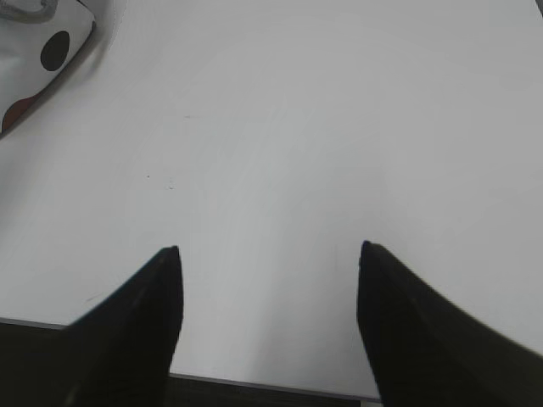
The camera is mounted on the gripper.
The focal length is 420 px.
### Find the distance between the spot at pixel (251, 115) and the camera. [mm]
466 mm

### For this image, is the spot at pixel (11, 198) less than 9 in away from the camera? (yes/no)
no

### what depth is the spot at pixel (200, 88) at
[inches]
19.4 in

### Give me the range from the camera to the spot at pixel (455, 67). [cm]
50.1 cm

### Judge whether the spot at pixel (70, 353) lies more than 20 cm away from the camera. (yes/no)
no

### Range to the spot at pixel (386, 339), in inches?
3.8 in

